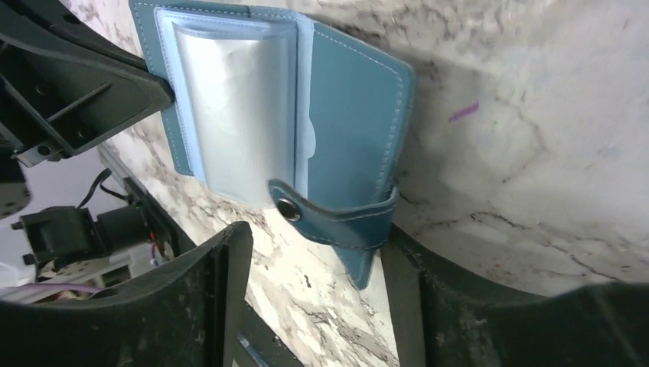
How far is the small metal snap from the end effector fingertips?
0.033 metres
